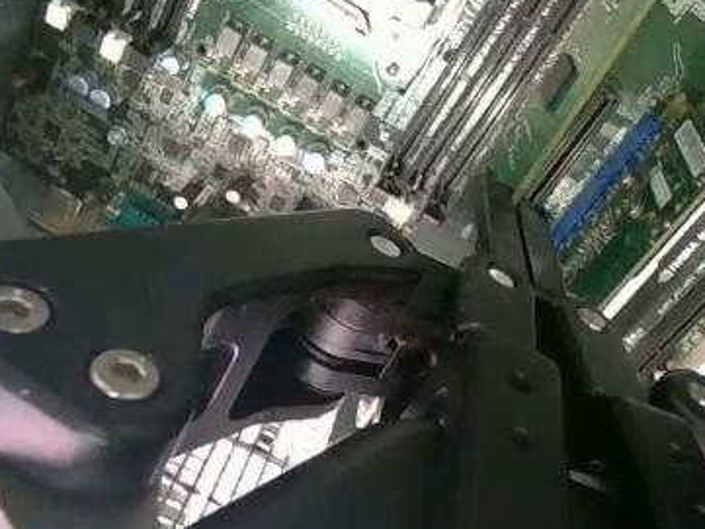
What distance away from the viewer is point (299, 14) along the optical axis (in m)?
0.27

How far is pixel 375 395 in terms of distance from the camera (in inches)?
4.60

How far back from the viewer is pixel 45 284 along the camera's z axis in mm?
82

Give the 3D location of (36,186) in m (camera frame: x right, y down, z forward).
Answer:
(-0.122, -0.030, 0.316)

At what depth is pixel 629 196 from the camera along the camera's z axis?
0.25m

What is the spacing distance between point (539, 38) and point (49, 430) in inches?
8.89

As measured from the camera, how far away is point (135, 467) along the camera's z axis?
0.241 ft

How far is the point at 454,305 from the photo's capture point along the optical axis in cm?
11.9

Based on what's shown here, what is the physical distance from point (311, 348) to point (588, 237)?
171 millimetres

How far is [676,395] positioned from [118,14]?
0.24m

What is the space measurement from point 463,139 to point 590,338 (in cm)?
16.9

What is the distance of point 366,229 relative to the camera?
0.391ft

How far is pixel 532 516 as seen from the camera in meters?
0.07

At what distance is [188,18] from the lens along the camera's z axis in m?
0.28

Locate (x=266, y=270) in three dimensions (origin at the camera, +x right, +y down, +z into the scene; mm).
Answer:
(-11, 1, 100)

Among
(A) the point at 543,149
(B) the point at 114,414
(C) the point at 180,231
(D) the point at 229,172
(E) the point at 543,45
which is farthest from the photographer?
(D) the point at 229,172

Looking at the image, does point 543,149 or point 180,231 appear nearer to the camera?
point 180,231

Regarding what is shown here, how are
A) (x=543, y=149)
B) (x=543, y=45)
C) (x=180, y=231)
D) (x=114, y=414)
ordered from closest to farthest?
1. (x=114, y=414)
2. (x=180, y=231)
3. (x=543, y=45)
4. (x=543, y=149)

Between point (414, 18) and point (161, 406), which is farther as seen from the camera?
point (414, 18)

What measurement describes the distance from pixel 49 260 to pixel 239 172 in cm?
22.8

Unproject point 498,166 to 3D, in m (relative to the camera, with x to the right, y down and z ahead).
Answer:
(0.055, -0.036, 0.285)

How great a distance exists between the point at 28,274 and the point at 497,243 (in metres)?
0.08
